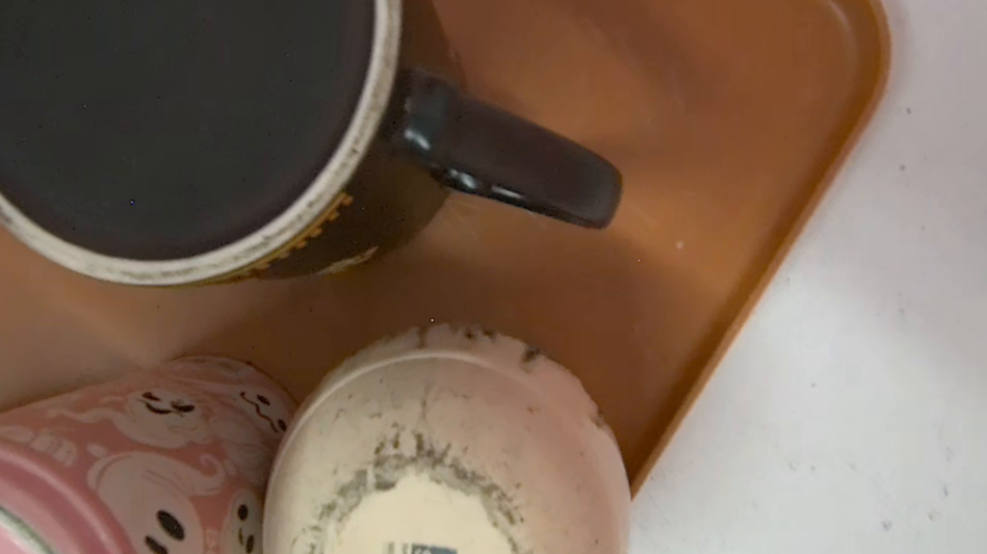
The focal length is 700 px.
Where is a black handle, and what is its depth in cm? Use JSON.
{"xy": [484, 151], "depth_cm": 15.7}
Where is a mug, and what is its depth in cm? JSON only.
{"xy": [200, 104], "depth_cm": 14.4}
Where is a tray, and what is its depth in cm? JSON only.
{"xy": [665, 21], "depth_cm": 24.2}
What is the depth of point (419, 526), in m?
0.159
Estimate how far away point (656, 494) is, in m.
0.246
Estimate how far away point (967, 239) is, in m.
0.238
